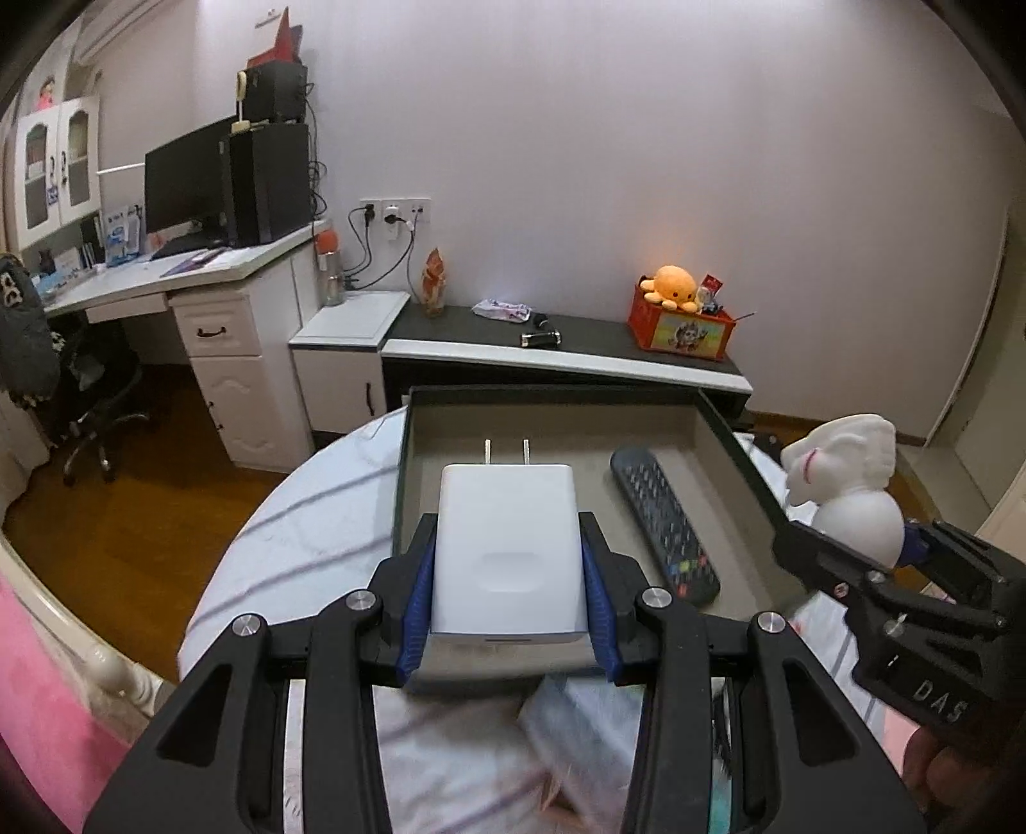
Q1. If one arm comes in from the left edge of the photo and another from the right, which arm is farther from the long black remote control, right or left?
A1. left

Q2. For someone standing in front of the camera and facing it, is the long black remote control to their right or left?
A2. left

